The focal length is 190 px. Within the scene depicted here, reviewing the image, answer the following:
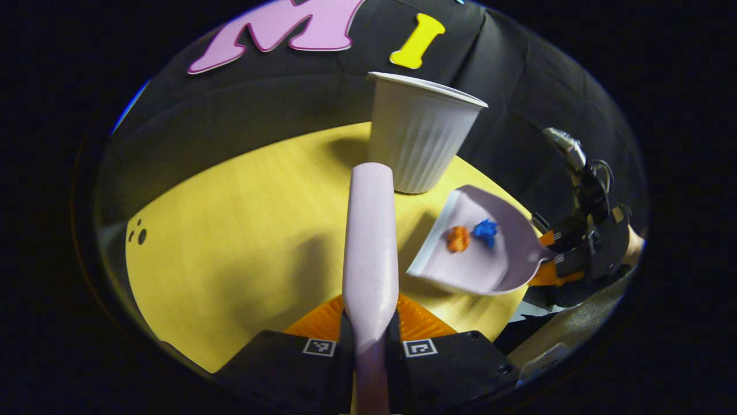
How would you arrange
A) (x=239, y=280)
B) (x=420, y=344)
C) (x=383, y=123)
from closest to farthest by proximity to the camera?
(x=420, y=344) → (x=239, y=280) → (x=383, y=123)

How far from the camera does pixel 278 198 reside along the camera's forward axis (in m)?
0.35

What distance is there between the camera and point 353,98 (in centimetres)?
50.0

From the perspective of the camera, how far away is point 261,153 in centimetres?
44.4

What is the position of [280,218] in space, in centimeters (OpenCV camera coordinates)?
(-16.4, 1.7, 31.9)

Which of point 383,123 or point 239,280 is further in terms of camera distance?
point 383,123

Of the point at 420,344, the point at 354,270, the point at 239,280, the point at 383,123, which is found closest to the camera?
the point at 420,344

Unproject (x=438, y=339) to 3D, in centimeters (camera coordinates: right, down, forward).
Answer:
(3.5, 7.2, 6.5)

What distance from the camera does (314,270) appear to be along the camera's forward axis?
265mm

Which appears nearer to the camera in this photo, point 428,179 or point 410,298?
point 410,298

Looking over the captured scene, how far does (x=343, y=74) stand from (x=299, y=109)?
6.94 inches

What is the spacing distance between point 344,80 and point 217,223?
21.15 inches

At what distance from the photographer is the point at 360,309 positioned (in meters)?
0.10

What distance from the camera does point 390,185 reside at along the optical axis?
15.7 centimetres

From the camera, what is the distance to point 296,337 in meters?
0.07

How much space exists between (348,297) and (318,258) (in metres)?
0.19

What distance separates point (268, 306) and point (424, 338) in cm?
24.3

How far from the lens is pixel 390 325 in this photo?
8.9 cm

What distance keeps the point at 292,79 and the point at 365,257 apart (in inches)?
19.85

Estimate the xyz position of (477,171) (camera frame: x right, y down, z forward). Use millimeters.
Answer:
(377, -152, 541)

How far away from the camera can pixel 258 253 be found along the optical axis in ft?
0.88

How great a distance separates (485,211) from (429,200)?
0.13 metres

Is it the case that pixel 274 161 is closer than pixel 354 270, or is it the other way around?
pixel 354 270
